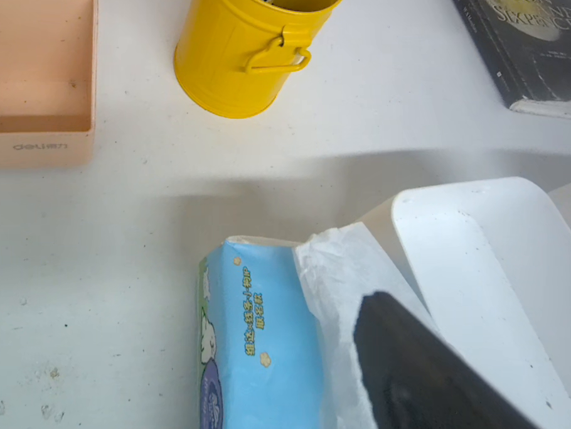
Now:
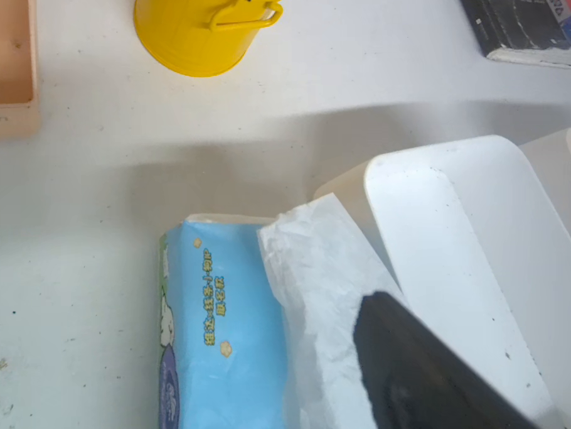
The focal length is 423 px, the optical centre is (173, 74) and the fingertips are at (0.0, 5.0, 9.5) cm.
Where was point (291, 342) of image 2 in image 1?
[326, 353]
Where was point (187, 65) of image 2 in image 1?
[224, 106]
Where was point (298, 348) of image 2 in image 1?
[333, 357]
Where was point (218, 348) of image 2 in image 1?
[258, 358]
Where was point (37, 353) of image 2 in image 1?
[87, 366]
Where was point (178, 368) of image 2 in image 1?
[221, 377]
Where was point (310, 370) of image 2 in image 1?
[345, 377]
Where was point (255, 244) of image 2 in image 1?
[291, 262]
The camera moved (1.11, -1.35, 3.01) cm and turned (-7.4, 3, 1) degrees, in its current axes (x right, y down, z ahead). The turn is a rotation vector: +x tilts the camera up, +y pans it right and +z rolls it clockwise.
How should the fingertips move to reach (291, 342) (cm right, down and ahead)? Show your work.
Match in image 1: (326, 353)
Lens distortion: small
With the camera's turn undone = (326, 353) rotated by (7.4, -3, -1) degrees = (296, 274)
Disparity in y = 274 - 342 = -68 px
Pixels from centre = 274 - 74 = 200 px
Depth = (focal length * move down - pixels from centre * move ahead) / disparity = (423 * (-1.35) - 200 * 3.01) / (-68) = (-571.05 - 602) / (-68) = -1173.05 / (-68) = 17.3 cm
Right of the camera ~ 4.8 cm
Down from the camera ~ 10.3 cm
Offset = (right, down, depth) - fingertips = (4.8, 10.3, 17.3) - (0.0, 5.0, 9.5) = (4.8, 5.3, 7.8) cm
Is that point where the fingertips would close? no
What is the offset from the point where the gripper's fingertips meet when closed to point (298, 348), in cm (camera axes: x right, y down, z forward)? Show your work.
Match in image 1: (333, 357)
Lens distortion: small
With the camera's turn undone = (333, 357) rotated by (7.4, -3, -1) degrees = (302, 277)
Disparity in y = 277 - 348 = -71 px
Pixels from centre = 277 - 74 = 203 px
Depth = (focal length * move down - pixels from centre * move ahead) / disparity = (423 * (-1.35) - 203 * 3.01) / (-71) = (-571.05 - 611.03) / (-71) = -1182.08 / (-71) = 16.6 cm
Right of the camera ~ 4.9 cm
Down from the camera ~ 10.1 cm
Offset = (right, down, depth) - fingertips = (4.9, 10.1, 16.6) - (0.0, 5.0, 9.5) = (4.9, 5.1, 7.1) cm
Is that point where the fingertips would close? no
